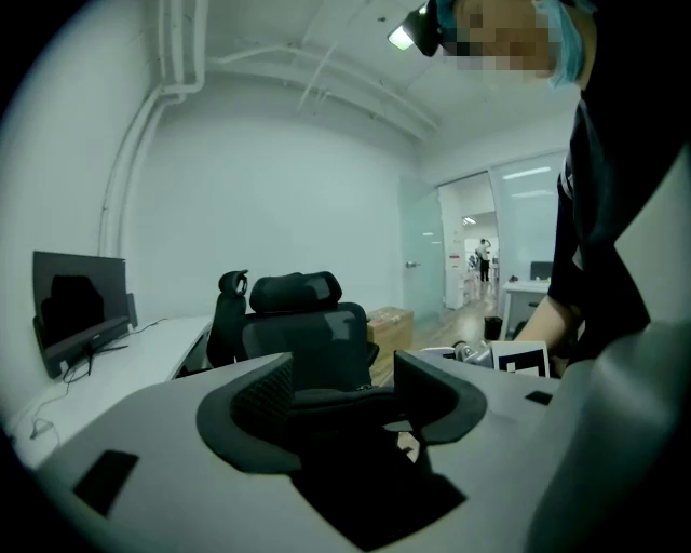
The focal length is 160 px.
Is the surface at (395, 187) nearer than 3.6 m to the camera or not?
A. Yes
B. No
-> A
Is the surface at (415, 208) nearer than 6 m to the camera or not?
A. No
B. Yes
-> B
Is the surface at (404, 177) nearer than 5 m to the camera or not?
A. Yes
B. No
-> A
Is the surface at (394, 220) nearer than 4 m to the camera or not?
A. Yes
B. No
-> A
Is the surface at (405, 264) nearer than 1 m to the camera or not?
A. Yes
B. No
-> B
